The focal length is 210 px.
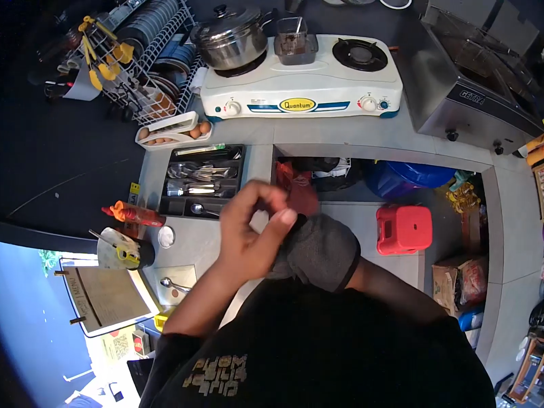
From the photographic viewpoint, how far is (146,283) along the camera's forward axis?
2.140ft

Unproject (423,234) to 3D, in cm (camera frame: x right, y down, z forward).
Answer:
(92.7, 18.6, 103.6)

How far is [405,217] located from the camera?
1.07 m

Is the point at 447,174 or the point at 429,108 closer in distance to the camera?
the point at 429,108

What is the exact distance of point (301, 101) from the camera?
605mm

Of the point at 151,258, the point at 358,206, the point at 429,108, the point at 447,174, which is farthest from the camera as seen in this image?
the point at 358,206

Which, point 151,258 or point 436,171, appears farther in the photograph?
point 436,171

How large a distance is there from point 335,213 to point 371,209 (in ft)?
0.93

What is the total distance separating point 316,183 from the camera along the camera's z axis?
1.37 metres

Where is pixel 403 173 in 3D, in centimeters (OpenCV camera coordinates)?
(60.7, -15.4, 83.4)

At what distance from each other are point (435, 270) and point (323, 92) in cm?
130.4

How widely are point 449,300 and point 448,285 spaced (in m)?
0.10

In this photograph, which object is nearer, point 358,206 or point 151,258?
point 151,258

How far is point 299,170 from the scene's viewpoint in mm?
1030

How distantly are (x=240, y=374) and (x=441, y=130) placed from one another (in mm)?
868

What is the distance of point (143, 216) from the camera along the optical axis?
59.6 cm

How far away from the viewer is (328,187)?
1390mm

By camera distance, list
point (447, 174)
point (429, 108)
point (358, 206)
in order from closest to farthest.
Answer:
point (429, 108) → point (447, 174) → point (358, 206)

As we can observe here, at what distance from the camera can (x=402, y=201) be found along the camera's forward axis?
1262mm

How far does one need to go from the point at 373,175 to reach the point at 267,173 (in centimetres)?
89.6

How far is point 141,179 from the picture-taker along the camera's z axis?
30.36 inches

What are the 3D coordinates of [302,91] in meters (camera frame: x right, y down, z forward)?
(0.086, -0.354, 0.584)

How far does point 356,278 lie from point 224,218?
186 mm
